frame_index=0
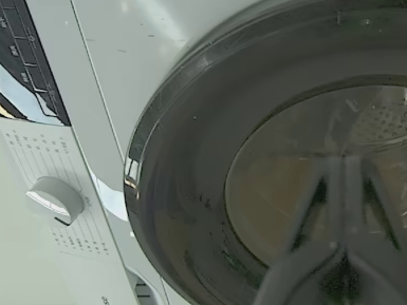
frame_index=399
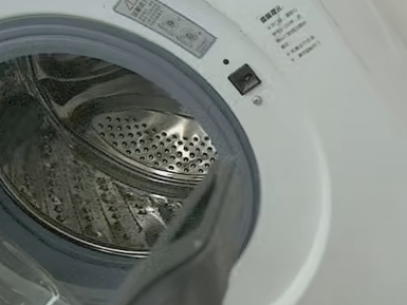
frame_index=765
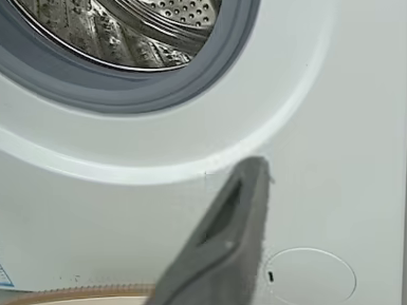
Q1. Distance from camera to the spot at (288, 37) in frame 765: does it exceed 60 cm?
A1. no

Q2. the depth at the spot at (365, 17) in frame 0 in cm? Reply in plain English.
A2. In camera coordinates, the spot at (365, 17) in frame 0 has a depth of 35.1 cm.

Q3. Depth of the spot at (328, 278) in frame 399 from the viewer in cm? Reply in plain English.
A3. As far as I can tell, the spot at (328, 278) in frame 399 is 54.7 cm from the camera.

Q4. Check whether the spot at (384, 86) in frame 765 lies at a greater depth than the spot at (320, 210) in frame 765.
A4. no

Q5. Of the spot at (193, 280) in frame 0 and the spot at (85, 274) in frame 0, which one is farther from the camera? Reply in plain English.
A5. When the spot at (85, 274) in frame 0 and the spot at (193, 280) in frame 0 are compared by camera distance, the farther is the spot at (85, 274) in frame 0.

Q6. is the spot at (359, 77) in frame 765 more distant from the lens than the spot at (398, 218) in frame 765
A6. no

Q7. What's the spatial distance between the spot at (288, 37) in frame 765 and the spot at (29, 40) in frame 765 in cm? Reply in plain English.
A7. The spot at (288, 37) in frame 765 and the spot at (29, 40) in frame 765 sit about 30.2 cm from each other.

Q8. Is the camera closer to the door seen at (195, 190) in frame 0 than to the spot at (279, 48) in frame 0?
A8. no

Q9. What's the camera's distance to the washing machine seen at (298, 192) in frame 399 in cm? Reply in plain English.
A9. The distance from the camera to the washing machine seen at (298, 192) in frame 399 is 52.1 cm.

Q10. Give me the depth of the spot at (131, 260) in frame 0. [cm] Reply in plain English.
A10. Along the camera's viewing axis, the spot at (131, 260) in frame 0 is 64.8 cm out.

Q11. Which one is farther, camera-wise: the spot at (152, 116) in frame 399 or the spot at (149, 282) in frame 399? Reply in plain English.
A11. Measured from the camera, the farther of the spot at (152, 116) in frame 399 and the spot at (149, 282) in frame 399 is the spot at (152, 116) in frame 399.

